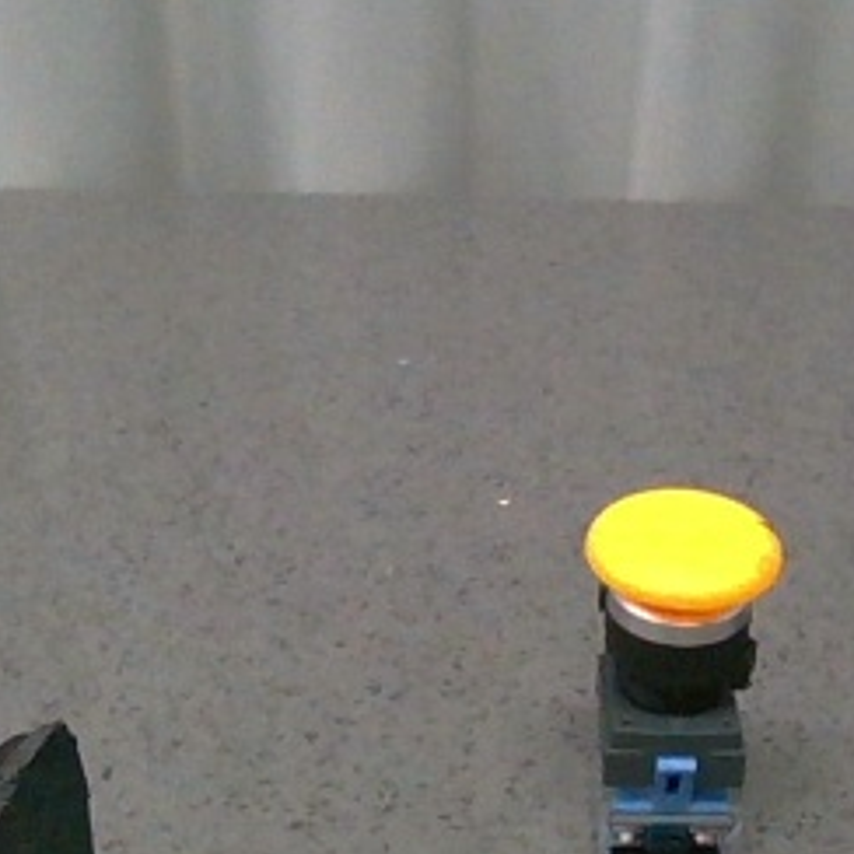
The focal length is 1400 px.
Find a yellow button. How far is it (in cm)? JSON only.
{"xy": [684, 551], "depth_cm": 27.0}
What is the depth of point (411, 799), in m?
0.315
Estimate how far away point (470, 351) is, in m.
0.526
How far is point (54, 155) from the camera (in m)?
0.680
